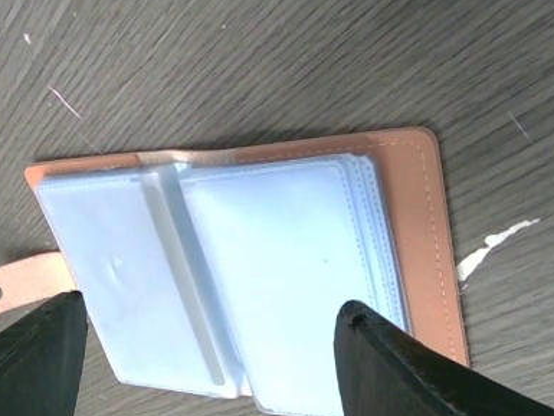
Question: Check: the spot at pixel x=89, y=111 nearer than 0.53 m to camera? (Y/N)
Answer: Y.

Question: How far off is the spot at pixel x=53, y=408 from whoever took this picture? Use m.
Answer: 0.117

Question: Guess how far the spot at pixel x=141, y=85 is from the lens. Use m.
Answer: 0.199

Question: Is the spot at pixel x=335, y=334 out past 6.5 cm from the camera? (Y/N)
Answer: Y.

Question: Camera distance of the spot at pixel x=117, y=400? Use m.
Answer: 0.299

